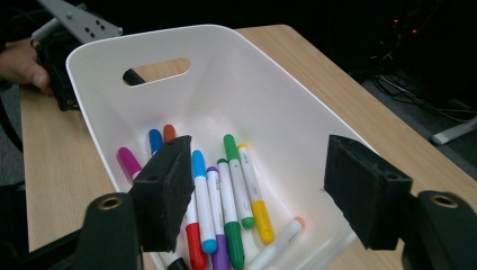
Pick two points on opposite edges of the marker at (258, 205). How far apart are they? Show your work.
Actual size ≈ 13.3 cm
Edge pixels: (240, 144), (269, 242)
Size in the image = √((269 − 240)² + (242 − 144)²) = 102 px
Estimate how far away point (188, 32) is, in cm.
27.4
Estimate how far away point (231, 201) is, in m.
0.282
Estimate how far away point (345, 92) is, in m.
0.506
